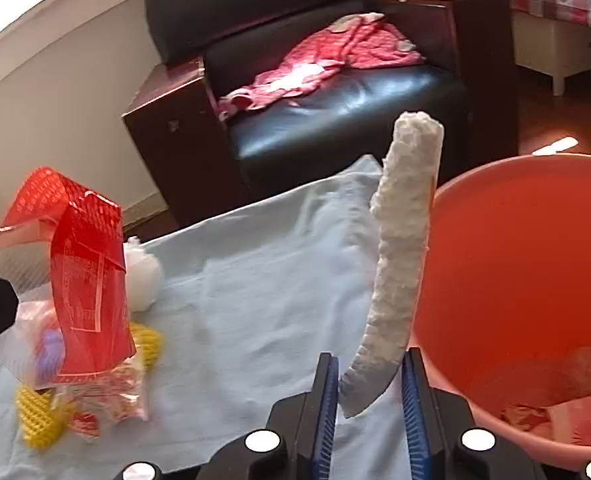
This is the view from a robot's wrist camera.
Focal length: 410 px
Input: Point to the white foam strip.
Output: [404, 245]
Input: Say the depth of the spot at pixel [186, 251].
Output: 375 mm
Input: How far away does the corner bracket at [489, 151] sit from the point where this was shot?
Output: This photo doesn't show any corner bracket.
Input: How far is the spot at pixel [38, 78] located from the spot at pixel [369, 152]?
Output: 1228 mm
Input: What is the direct line distance between the spot at pixel [451, 251] and the light blue tablecloth at [247, 312]?
Output: 153 mm
